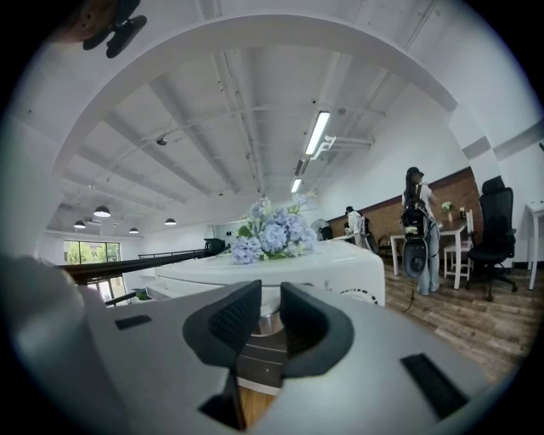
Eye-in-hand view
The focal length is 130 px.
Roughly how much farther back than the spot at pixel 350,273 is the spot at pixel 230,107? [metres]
Around 1.77m.

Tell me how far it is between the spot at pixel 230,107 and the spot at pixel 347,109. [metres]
Around 2.13m.

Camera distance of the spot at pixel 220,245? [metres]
Around 1.36m.

